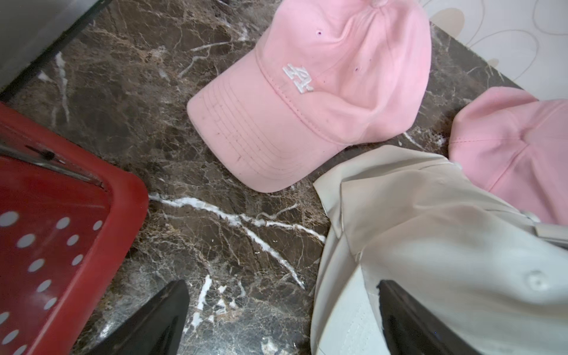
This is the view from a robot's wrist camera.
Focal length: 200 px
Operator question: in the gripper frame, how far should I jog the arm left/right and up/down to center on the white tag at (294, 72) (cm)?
right by 1.2 centimetres, up by 8.6 centimetres
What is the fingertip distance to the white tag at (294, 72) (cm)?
roughly 16.2 centimetres
